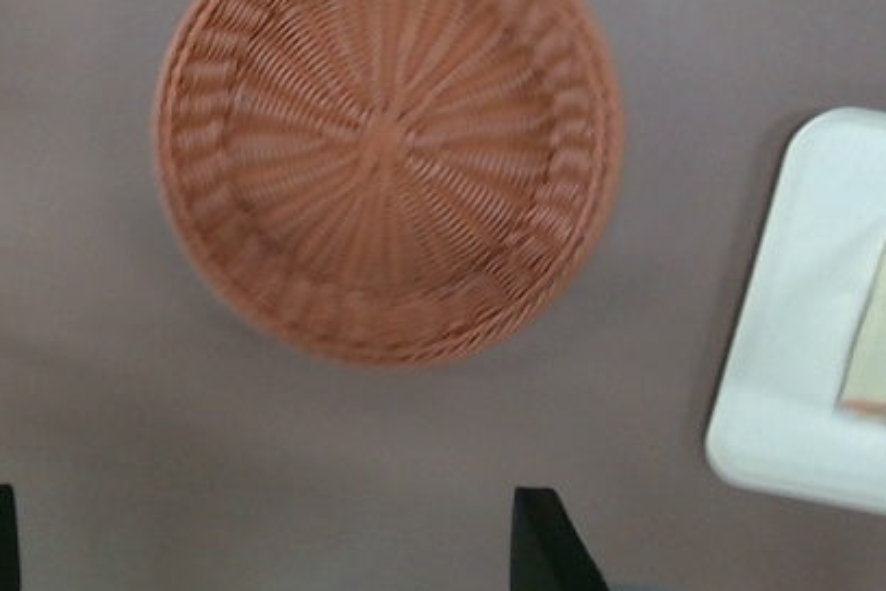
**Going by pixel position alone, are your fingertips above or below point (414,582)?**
above

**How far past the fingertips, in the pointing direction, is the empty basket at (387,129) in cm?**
41.4 cm

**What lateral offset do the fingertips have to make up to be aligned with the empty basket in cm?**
right by 5.0 cm

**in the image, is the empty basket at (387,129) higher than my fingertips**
yes

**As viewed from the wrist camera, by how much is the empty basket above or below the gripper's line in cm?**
up by 5.2 cm

